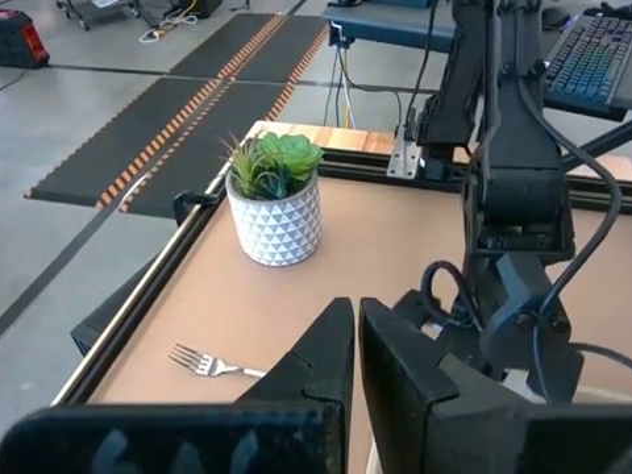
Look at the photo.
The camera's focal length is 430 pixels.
Looking at this photo, what's the depth of point (33, 179) (meters)?
Answer:
~2.53 m
Tell me the distance from the viewpoint to point (150, 158). Measure in meters.
Answer:
~2.64 m
How far into the scene is point (203, 24), counting from the camera (meters)?
Answer:
~4.30 m
